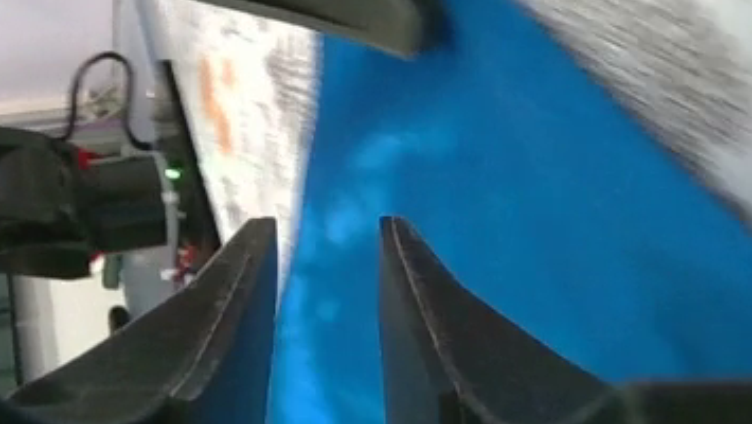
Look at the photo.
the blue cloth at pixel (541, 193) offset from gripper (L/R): right 4.6 centimetres
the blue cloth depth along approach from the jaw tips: 2.3 centimetres
